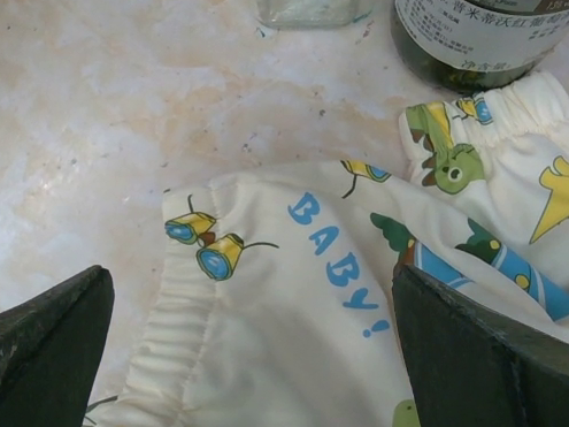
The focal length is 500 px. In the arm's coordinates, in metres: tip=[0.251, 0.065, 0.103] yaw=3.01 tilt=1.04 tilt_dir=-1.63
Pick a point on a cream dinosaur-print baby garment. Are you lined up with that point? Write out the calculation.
Cream dinosaur-print baby garment: at (331, 367)
Spot straight below the gripper: (273, 283)
Gap right in the image ≈ 0.023 m
Gap up in the image ≈ -0.031 m
Image right, in the arm's axes = (cos(yaw), sin(yaw)) = (cos(3.01), sin(3.01)) = (-0.991, 0.131)
Image up, in the arm's axes = (-sin(yaw), cos(yaw)) = (-0.131, -0.991)
Move = gap right × image right + gap up × image up = 0.023 × (-0.991, 0.131) + (-0.031) × (-0.131, -0.991) = (-0.019, 0.034) m
New position = tip + move = (0.251, 0.065) + (-0.019, 0.034) = (0.232, 0.099) m
Length of the move = √((-0.019)² + 0.034²) = 0.039 m
Lined up (within 0.02 m)? 0.039 ≥ 0.02, so no
